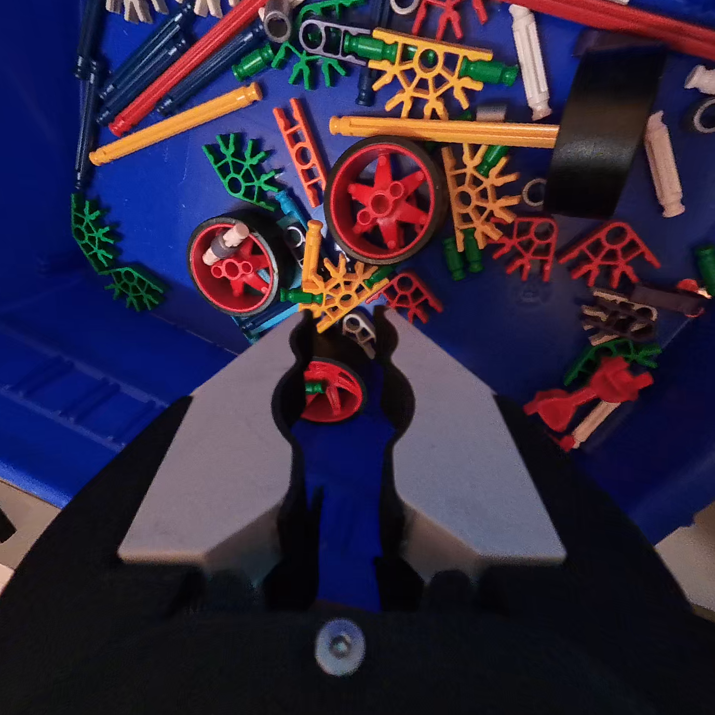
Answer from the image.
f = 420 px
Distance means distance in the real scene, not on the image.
Pixel (129, 388) and pixel (160, 61) sit about 13.1 cm from each other.
The straight-line distance between pixel (367, 322) and pixel (307, 181) is 6.4 cm.
The range from the camera to pixel (129, 388) is 18.1 cm.
The camera depth at pixel (358, 516) is 17.2 cm.
Weighing pixel (250, 327) against pixel (189, 108) for camera distance, the nearer is pixel (189, 108).
